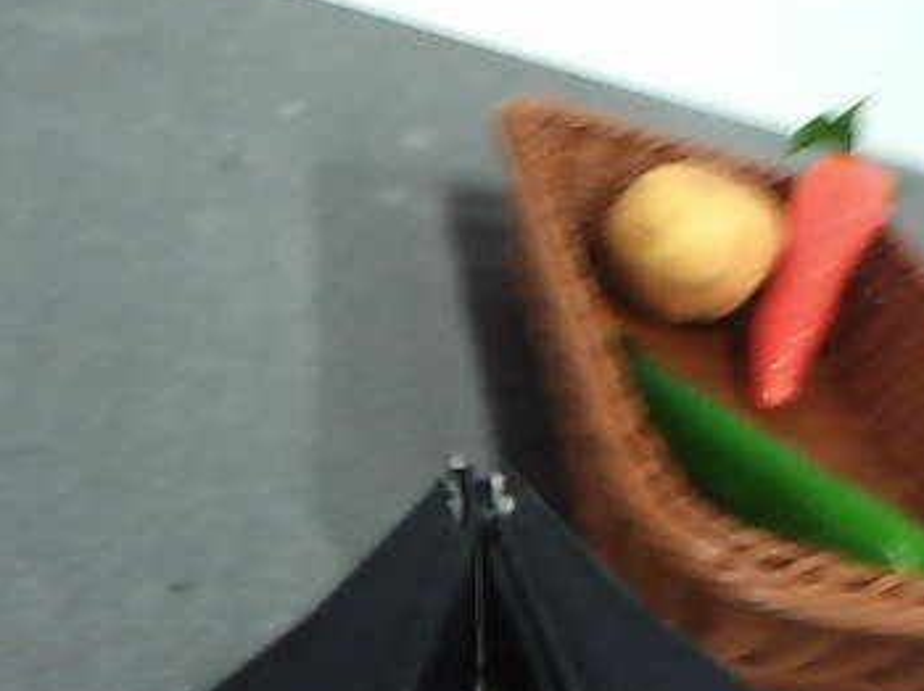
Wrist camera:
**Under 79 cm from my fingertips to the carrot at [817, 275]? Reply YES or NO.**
YES

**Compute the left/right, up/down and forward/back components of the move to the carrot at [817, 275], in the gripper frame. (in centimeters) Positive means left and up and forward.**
[-13.7, -10.4, 34.0]

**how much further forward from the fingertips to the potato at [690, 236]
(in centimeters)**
31.7

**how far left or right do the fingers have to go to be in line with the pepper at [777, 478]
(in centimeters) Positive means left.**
-9.1

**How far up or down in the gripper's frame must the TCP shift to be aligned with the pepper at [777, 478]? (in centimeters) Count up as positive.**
-11.9

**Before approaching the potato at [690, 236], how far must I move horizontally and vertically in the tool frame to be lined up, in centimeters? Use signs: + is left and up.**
[-8.0, -7.8]

